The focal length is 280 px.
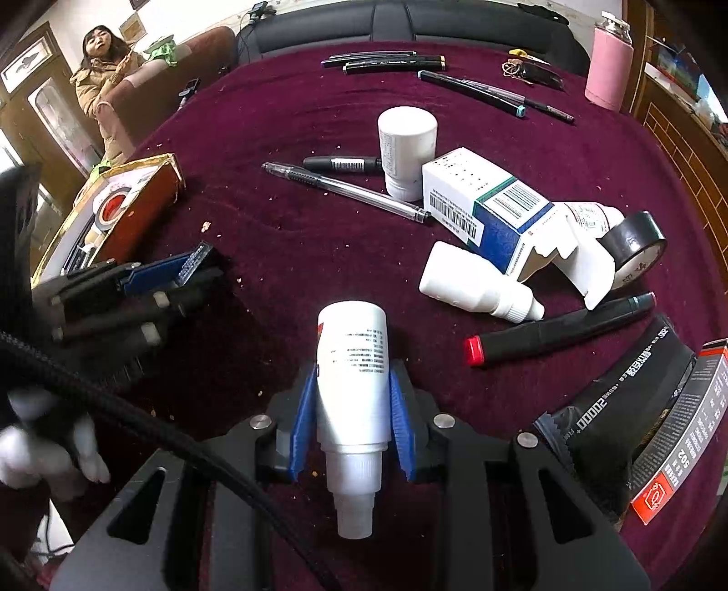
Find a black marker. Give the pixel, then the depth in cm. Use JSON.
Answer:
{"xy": [345, 164], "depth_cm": 19.2}

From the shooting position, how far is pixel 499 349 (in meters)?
0.115

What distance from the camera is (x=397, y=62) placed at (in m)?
0.290

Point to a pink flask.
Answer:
(608,68)

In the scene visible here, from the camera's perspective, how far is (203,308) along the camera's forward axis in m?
0.167

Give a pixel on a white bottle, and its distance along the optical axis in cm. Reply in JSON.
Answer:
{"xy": [352, 363], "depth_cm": 10.6}

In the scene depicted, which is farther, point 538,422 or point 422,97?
point 422,97

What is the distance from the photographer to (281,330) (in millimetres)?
150

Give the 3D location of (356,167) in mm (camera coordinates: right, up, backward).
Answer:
(4, 97, -191)

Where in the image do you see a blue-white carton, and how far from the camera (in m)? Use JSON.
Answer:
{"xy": [495, 209], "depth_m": 0.120}

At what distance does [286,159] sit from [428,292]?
7.12 inches

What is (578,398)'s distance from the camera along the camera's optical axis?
97mm

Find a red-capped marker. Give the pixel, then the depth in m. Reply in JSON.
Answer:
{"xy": [559, 329], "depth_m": 0.112}

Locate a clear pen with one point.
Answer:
(345, 191)

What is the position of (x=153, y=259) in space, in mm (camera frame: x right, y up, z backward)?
(-174, 35, -202)

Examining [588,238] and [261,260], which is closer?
[588,238]

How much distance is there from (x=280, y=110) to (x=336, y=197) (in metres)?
0.205

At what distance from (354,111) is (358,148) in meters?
0.081

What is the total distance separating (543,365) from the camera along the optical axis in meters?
0.115

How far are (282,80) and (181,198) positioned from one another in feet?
0.962

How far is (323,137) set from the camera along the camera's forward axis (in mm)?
233

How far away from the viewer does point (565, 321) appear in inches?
4.43

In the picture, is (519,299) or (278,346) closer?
(519,299)
